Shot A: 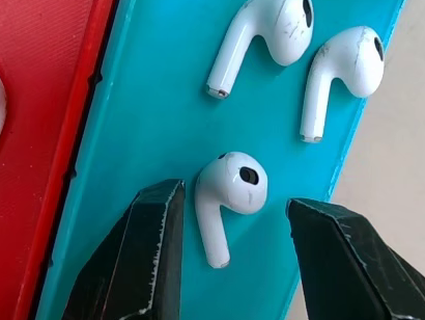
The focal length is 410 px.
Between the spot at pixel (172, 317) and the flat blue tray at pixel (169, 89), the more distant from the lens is the flat blue tray at pixel (169, 89).
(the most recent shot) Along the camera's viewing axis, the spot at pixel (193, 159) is 0.104 m out.
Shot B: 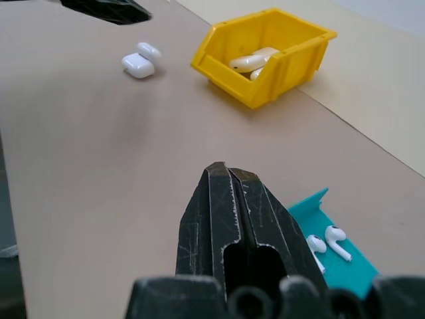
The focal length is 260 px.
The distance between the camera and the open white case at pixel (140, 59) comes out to 0.365 m.
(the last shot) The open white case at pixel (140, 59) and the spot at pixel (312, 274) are 0.368 m apart.
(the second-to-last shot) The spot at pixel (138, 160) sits 0.099 m from the camera.
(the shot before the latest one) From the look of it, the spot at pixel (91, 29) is 0.086 m from the camera.
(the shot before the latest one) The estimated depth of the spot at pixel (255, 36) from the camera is 0.107 m.
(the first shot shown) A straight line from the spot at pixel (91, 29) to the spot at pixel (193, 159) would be 0.038 m long.
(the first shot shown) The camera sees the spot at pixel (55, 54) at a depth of 0.090 m.
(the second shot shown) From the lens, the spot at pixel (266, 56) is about 0.384 m away.
